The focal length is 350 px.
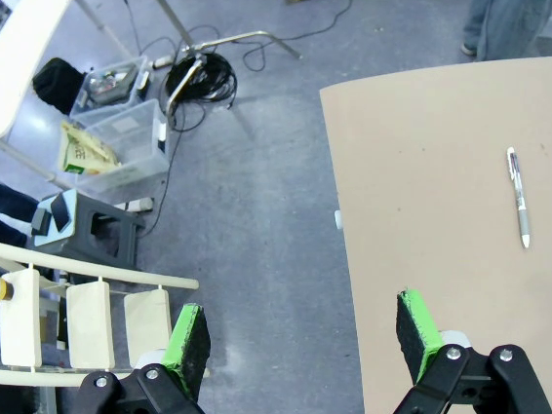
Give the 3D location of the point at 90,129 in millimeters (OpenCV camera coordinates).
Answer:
(-1069, -448, 1808)

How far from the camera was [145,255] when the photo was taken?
1601 millimetres

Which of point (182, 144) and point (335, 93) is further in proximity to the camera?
point (182, 144)

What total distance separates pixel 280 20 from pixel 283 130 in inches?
31.27

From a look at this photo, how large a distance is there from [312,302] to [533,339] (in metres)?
1.022

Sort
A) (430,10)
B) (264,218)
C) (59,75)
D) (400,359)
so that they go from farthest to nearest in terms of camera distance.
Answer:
1. (59,75)
2. (430,10)
3. (264,218)
4. (400,359)

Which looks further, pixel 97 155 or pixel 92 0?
pixel 92 0

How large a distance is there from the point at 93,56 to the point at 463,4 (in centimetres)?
268.3

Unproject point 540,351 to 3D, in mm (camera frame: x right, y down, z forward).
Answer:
(329, 180, 325)

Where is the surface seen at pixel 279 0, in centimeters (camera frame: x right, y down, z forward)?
(1.5, -130.6, 197.2)

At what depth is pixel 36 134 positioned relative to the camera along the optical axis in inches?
88.10

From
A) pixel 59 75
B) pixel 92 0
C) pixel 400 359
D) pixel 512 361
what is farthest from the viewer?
pixel 92 0

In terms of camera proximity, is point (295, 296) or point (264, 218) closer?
point (295, 296)

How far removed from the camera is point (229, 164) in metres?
1.637

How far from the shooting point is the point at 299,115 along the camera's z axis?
1620mm

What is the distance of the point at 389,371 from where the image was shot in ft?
1.241

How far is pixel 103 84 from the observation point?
1947 millimetres

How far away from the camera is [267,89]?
5.680 ft

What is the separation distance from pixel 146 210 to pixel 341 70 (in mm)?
1194

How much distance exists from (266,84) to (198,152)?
19.43 inches

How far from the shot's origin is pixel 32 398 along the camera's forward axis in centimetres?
133.4

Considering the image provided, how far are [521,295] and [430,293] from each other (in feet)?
0.405

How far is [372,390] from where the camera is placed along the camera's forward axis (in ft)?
1.235
